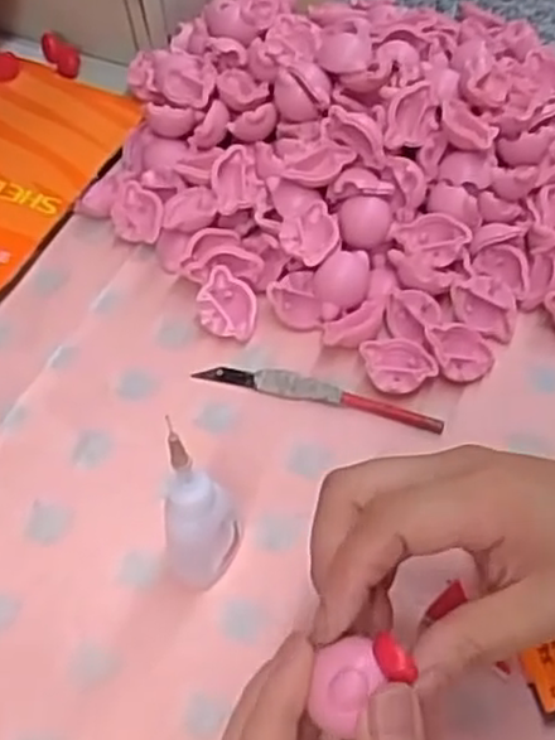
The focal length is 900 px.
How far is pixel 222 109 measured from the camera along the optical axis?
0.483m

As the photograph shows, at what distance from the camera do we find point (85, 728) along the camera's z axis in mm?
350

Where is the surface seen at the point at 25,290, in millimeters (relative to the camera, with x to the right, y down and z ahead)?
(-129, -41, 474)

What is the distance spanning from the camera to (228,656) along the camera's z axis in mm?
364

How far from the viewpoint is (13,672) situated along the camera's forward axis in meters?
0.363

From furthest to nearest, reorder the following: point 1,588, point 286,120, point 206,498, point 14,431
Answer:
point 286,120, point 14,431, point 1,588, point 206,498

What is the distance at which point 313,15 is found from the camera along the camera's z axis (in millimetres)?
543

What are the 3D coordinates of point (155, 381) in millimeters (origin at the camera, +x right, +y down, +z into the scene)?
(-58, 5, 438)

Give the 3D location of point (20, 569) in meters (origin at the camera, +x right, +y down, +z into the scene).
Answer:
(-0.107, 0.083, 0.388)

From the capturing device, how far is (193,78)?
0.494m

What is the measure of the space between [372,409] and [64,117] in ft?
0.848

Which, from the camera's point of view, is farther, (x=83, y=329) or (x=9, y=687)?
(x=83, y=329)

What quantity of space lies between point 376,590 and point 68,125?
1.178 ft

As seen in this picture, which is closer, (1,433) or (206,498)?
(206,498)

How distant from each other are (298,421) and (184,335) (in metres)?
0.078

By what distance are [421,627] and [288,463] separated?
149 millimetres

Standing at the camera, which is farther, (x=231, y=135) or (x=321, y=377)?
(x=231, y=135)

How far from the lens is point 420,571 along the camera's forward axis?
0.892 ft

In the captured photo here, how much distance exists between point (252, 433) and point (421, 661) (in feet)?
0.552

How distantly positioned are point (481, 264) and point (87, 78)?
11.06 inches

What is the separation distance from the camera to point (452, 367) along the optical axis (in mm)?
417

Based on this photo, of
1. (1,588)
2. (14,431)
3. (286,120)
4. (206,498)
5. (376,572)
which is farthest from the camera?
(286,120)

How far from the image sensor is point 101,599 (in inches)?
14.99
